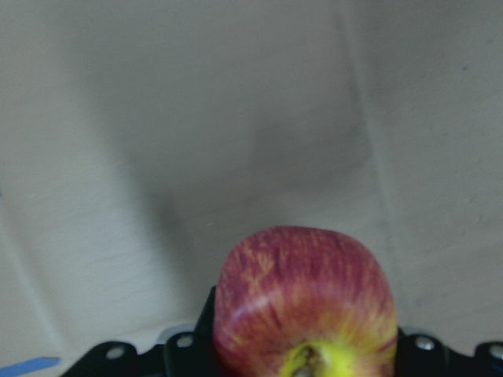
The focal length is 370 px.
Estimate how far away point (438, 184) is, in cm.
22.8
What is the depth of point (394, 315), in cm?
11.1
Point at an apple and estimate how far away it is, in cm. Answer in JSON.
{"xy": [304, 306], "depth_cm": 10.2}
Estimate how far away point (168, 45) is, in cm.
20.7
